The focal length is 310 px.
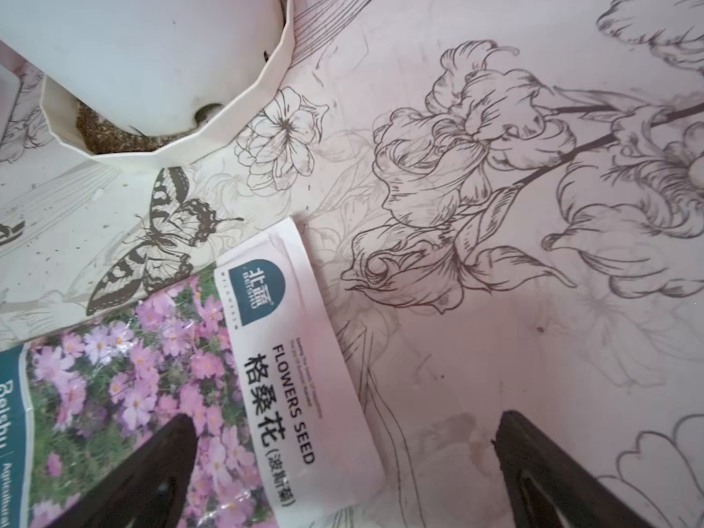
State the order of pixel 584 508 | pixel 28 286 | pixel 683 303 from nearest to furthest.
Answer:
1. pixel 584 508
2. pixel 683 303
3. pixel 28 286

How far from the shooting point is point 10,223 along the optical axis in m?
0.189

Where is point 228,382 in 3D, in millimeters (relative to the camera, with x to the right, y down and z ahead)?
(-53, 47, 135)

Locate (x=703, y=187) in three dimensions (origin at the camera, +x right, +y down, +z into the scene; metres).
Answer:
(0.144, -0.029, 0.132)

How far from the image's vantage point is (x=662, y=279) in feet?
0.410

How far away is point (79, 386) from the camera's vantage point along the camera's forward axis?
0.487 feet

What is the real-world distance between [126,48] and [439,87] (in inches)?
5.81

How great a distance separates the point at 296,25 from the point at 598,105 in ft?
0.570

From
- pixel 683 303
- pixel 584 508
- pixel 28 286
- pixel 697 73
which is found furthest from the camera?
pixel 28 286

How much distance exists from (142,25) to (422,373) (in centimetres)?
17.6

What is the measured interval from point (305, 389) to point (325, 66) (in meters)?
0.165

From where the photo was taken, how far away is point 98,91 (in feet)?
0.490

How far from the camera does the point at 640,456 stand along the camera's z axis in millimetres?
112

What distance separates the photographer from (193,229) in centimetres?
16.7

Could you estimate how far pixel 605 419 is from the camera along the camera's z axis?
11.6 cm

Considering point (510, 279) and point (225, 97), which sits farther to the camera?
point (225, 97)

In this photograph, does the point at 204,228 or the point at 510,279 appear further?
the point at 204,228

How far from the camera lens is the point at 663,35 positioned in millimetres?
153

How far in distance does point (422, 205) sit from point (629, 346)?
93 mm

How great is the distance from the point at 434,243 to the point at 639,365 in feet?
0.277

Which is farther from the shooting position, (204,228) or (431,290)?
(204,228)

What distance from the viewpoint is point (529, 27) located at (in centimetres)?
16.6

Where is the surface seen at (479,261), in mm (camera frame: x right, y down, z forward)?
(55, -1, 138)
